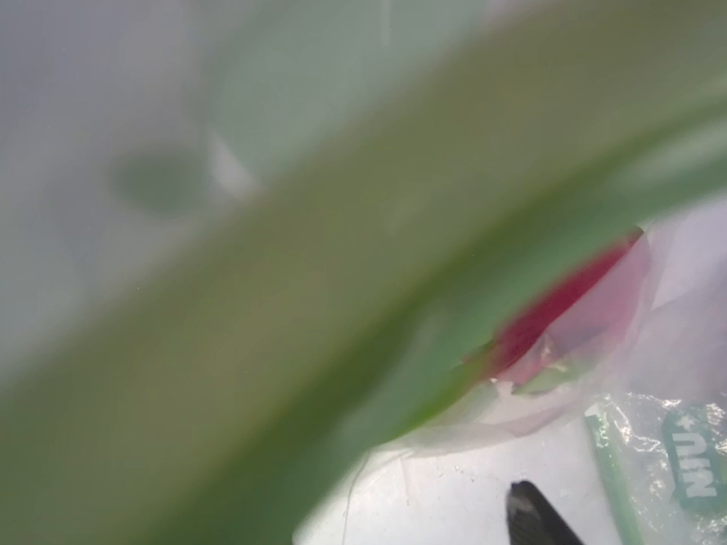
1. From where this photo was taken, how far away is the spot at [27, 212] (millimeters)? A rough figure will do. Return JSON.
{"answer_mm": 187}
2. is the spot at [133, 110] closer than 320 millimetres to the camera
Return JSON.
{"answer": true}
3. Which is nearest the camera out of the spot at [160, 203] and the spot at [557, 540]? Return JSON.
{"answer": "spot at [557, 540]"}
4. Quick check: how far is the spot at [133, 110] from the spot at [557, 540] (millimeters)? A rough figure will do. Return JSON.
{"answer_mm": 225}
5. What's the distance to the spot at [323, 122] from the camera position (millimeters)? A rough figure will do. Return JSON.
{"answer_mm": 209}
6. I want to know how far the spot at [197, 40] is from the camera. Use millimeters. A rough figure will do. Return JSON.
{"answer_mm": 198}
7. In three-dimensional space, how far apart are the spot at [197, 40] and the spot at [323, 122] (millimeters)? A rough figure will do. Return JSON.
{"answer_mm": 67}
